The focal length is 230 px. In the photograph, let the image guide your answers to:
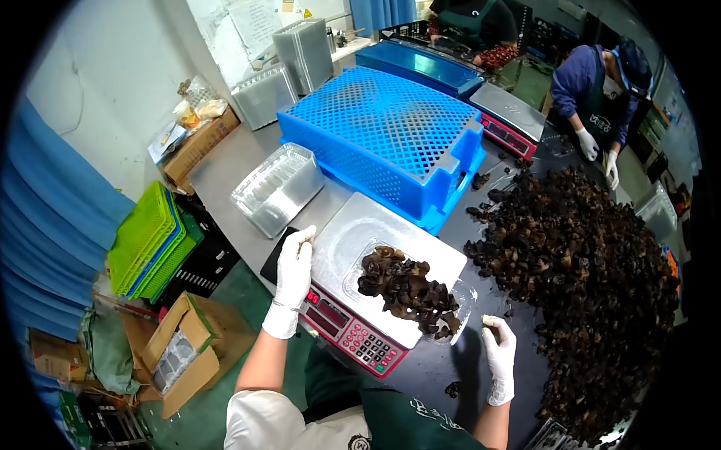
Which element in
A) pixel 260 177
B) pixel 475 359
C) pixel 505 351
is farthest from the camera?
pixel 260 177

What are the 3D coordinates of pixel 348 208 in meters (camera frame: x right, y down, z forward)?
(-0.027, -0.036, 0.516)

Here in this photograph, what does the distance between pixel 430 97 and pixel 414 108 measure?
0.279ft

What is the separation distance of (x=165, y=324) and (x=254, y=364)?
0.854m

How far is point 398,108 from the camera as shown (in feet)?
1.854

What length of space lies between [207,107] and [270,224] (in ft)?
2.318

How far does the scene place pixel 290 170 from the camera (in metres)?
0.593

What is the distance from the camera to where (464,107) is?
556mm

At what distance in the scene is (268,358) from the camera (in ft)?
1.018

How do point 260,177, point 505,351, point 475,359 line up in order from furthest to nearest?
point 260,177 → point 475,359 → point 505,351

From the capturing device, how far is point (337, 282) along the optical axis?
1.444 ft

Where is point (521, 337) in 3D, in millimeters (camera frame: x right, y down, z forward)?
(401, 276, 421)

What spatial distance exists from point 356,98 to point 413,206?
0.357 m

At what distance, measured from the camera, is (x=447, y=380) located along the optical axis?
0.414 meters

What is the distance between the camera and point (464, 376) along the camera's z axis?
41.1 centimetres

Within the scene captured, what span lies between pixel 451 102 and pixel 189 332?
135.7 centimetres

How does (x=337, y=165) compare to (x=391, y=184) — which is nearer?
(x=391, y=184)

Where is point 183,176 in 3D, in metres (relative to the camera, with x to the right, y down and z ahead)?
(-0.841, -0.237, 0.852)

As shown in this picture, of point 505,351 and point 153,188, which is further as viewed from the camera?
point 153,188

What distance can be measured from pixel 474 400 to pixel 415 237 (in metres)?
0.426

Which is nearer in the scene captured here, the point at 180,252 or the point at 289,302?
the point at 289,302

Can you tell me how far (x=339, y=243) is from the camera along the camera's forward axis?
1.563 ft

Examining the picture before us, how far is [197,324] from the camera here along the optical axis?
2.494 ft
